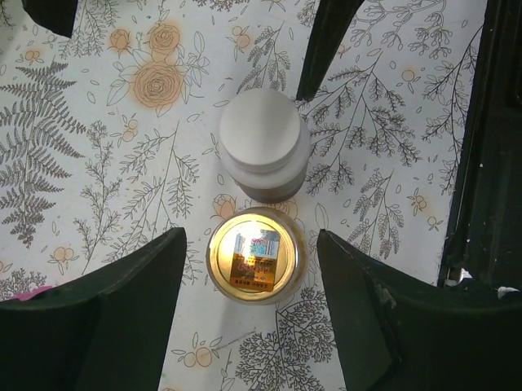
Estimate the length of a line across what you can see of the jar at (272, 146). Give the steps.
Actual size ≈ 4.6 cm
Endpoints: (220, 146), (309, 146)
Size in pixels = 309 − 220 = 89 px
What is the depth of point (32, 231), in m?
0.25
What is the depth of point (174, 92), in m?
0.26
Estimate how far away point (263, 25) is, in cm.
25.6
